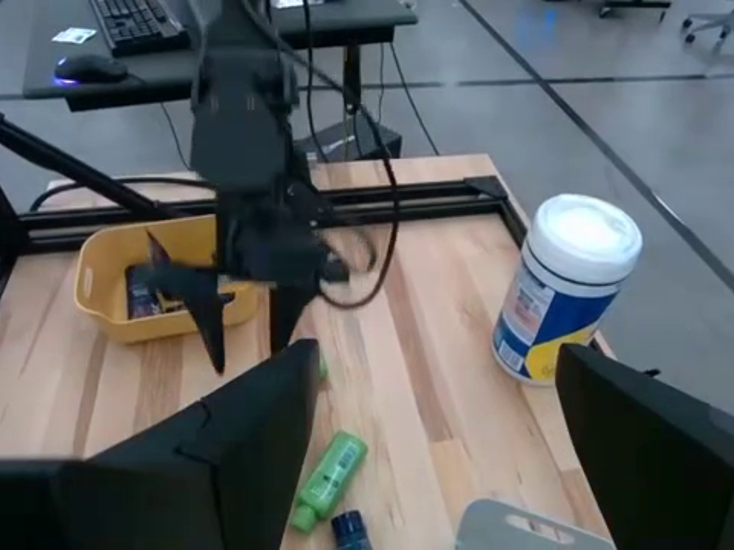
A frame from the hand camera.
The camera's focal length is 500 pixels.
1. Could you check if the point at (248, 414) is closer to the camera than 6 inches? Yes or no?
Yes.
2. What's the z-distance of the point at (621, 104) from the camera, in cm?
Estimated at 327.6 centimetres.
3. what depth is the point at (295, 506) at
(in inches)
18.8 inches, roughly.
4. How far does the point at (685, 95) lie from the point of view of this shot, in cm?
Close to 344.1 centimetres.
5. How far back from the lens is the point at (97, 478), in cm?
The point at (97, 478) sits about 4.1 centimetres away.
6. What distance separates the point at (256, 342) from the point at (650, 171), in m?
roughly 2.790 metres
